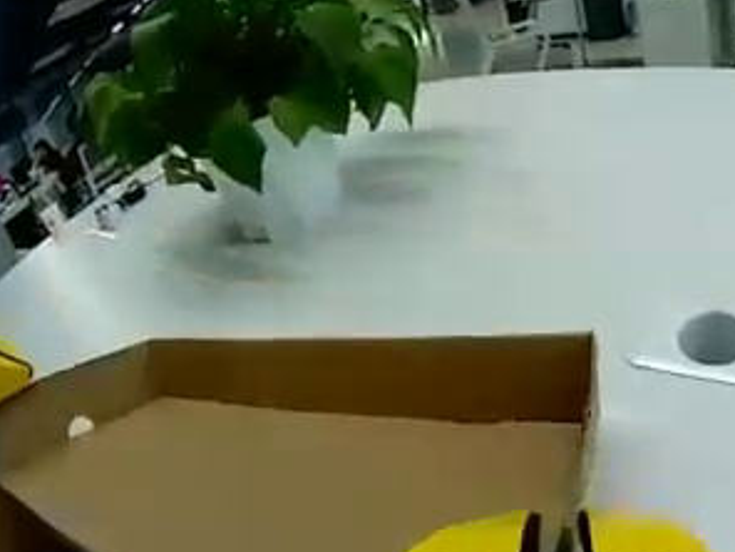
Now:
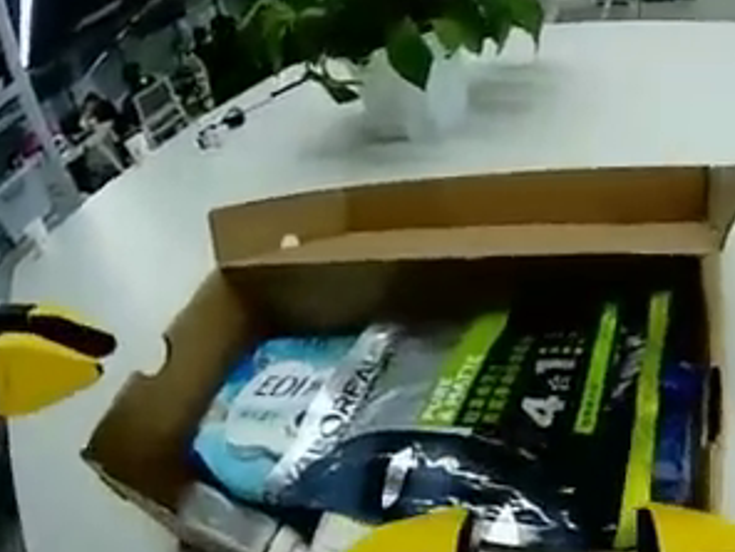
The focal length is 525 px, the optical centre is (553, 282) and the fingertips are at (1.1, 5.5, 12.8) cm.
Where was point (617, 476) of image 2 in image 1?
out of view
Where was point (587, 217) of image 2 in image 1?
[418, 405]
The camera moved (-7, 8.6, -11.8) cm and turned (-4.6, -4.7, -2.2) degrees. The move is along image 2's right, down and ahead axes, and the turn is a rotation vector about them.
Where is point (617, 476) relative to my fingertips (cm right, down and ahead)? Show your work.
In image 1: out of view, so can't triangulate
Depth ≈ 15.5 cm
Right of the camera ≈ 2.0 cm
Down from the camera ≈ 6.1 cm
Offset = (right, down, depth) - fingertips = (2.0, 6.1, 15.5) - (1.1, 5.5, 12.8) = (0.9, 0.6, 2.7) cm
Would the fingertips close on that exact spot? no
